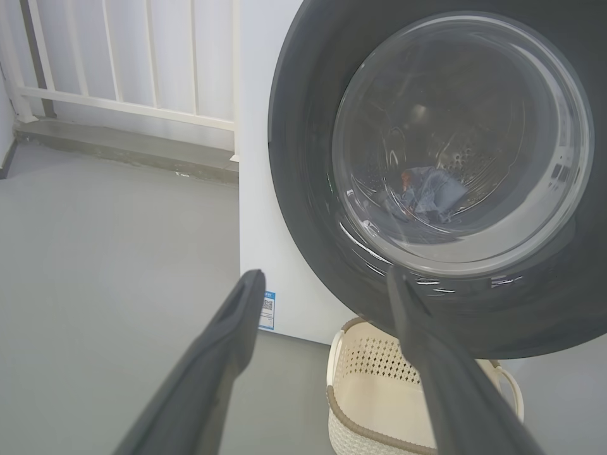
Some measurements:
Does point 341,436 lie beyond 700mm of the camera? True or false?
false
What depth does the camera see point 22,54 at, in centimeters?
146.1cm
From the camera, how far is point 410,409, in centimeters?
57.0cm
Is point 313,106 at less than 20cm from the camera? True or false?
false
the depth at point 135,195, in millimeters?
1290mm
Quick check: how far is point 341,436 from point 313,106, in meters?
0.479m
